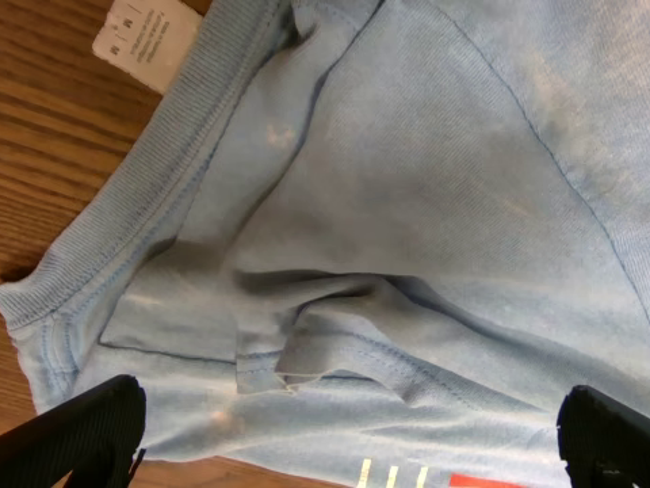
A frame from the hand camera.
Operator: If the two vertical halves of the frame changed places, would the part of the cloth @ (x=432, y=218) be found to the right of the centre line?
Robot: No.
Operator: Would shoving the white label @ (x=146, y=35) rightward bring it closer to the middle of the picture?
Robot: Yes.
